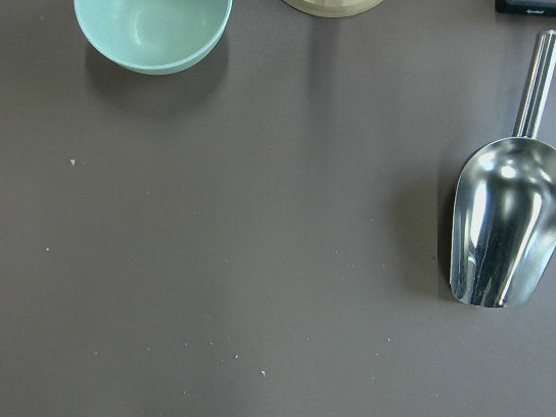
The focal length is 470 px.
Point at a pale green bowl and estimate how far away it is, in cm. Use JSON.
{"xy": [152, 8], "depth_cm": 44.6}
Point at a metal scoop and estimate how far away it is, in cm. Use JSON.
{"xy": [516, 184], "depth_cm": 40.5}
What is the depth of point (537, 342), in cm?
41.5
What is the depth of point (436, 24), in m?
0.46
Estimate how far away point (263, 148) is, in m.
0.44
